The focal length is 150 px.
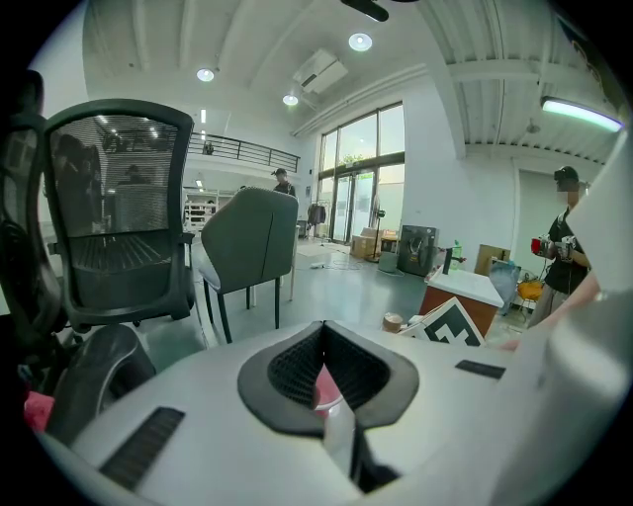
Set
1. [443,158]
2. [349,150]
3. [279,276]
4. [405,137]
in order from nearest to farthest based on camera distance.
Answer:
1. [279,276]
2. [443,158]
3. [405,137]
4. [349,150]

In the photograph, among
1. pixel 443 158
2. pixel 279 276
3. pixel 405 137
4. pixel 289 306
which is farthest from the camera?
pixel 405 137

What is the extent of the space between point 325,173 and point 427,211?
3712mm

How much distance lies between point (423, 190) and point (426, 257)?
5.224 ft

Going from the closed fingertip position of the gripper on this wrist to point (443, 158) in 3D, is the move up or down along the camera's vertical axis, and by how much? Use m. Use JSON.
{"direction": "up", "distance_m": 1.989}

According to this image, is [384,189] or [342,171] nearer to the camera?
[384,189]

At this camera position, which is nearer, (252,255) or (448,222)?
(252,255)

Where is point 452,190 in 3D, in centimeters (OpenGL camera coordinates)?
(270.1, 121.8, -230.3)

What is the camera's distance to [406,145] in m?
2.83

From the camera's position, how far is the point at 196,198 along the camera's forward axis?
155.23 inches

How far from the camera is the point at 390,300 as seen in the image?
56.46 inches

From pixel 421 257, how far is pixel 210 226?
286.7 cm

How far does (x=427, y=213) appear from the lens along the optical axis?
2760mm

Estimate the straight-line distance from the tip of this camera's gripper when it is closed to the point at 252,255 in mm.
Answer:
534

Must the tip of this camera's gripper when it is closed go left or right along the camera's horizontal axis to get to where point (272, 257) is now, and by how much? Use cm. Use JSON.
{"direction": "left", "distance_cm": 21.7}

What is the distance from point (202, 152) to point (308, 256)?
15.393 feet

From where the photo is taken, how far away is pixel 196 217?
3.96 m

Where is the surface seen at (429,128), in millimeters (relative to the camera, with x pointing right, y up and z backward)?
(2497, 2742, -2334)

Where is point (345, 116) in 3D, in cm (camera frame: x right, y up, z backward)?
(87.5, 439.8, -387.2)

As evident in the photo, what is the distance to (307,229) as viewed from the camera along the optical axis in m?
5.32

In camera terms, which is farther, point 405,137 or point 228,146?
point 228,146

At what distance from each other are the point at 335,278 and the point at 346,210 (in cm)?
323.8

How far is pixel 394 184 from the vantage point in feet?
11.54

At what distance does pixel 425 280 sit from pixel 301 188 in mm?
5167

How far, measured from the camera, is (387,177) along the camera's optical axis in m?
3.63

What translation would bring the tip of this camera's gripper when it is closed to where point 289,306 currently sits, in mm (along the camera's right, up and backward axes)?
(-253, -418, -1074)

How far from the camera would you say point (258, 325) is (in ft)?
2.98
